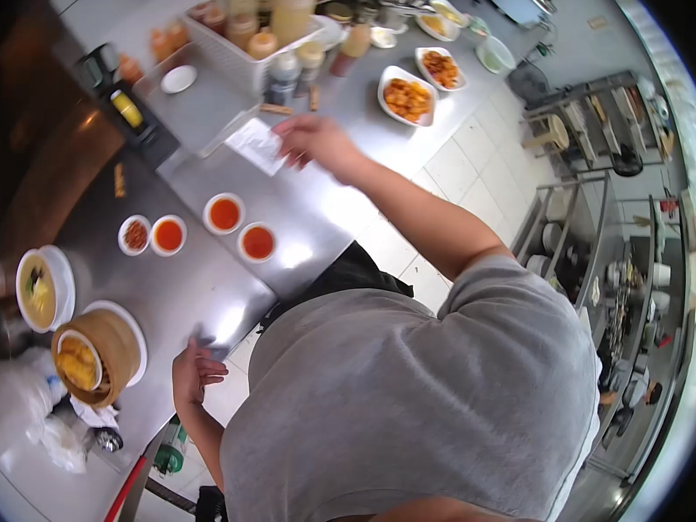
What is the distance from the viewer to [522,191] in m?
1.892

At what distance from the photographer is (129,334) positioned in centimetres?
36.8

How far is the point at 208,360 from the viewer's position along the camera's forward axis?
1.351 ft

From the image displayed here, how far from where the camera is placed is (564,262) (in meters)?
1.358

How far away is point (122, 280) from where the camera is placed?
109.8 cm

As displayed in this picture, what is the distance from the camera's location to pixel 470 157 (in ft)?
5.637

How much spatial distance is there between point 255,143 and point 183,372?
444mm

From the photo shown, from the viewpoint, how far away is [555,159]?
6.618 ft

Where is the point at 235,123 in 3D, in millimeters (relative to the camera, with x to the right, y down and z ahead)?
(-211, -270, 435)

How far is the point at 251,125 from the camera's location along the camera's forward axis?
453 mm

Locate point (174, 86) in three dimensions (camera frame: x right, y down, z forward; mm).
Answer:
(-346, -368, 374)

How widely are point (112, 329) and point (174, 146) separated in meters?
0.351

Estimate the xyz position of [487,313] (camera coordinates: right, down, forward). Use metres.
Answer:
(0.091, 0.033, 0.155)

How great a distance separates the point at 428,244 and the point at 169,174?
18.69 inches

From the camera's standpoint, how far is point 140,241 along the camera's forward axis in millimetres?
394
